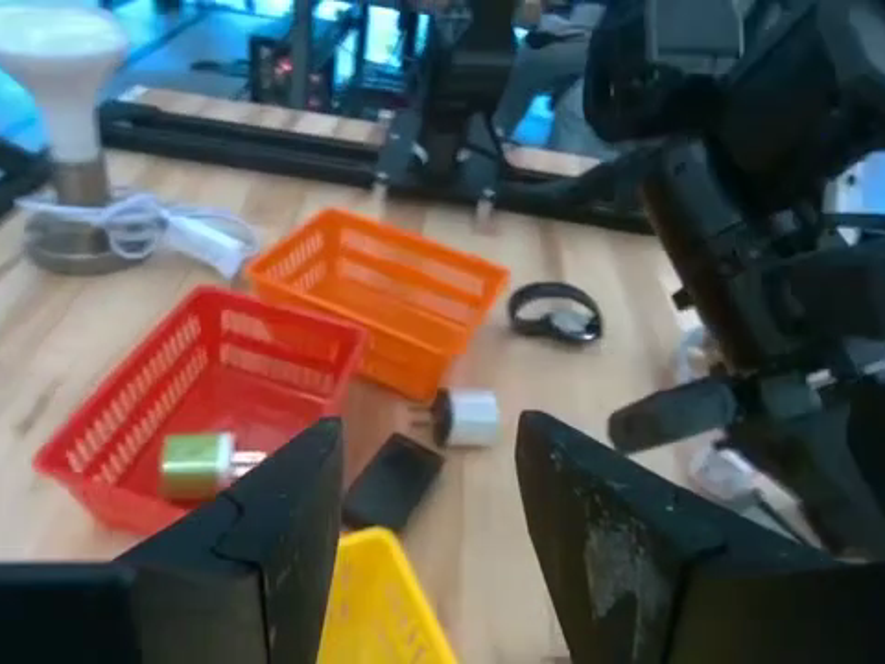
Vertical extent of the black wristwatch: 3.4 cm
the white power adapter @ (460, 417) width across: 4.0 cm
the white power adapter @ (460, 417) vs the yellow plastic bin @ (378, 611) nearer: The yellow plastic bin
